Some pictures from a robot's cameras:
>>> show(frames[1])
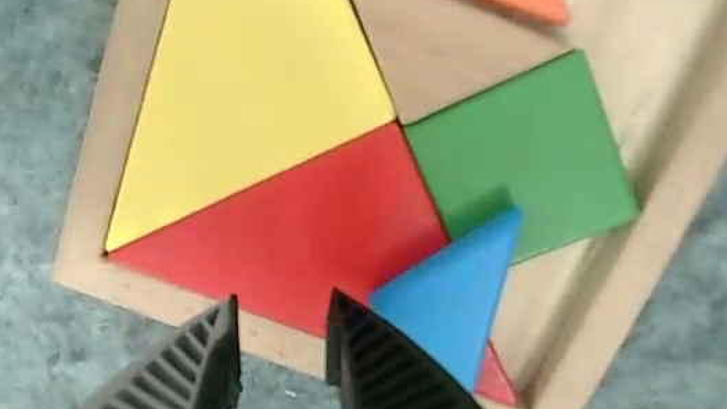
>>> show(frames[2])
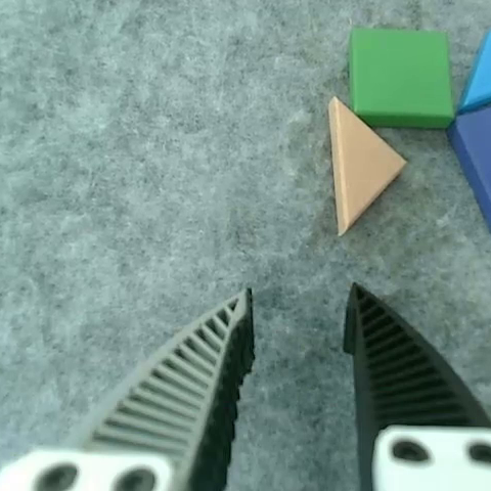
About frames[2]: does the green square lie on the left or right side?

Right

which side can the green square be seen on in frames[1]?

Right

